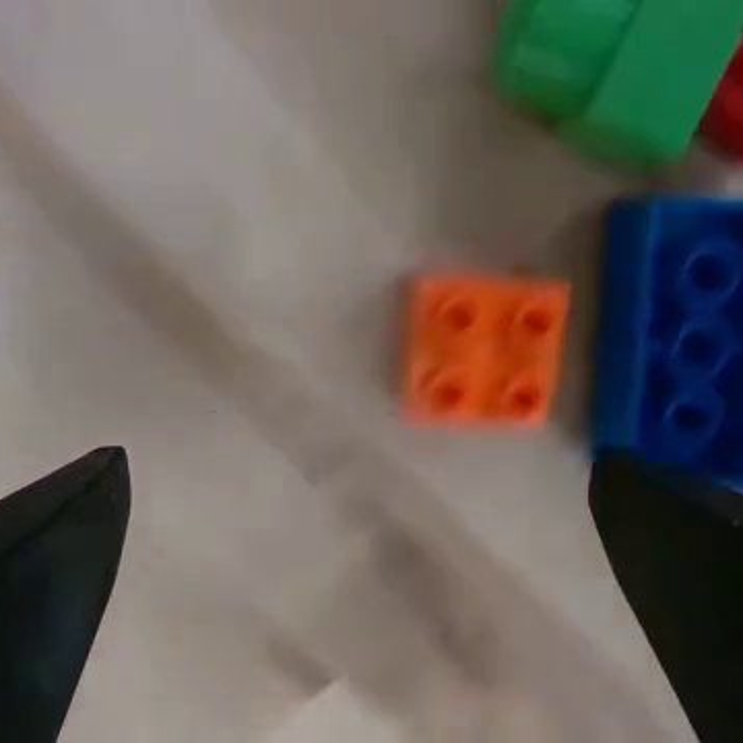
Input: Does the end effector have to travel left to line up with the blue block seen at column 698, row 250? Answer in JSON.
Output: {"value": false}
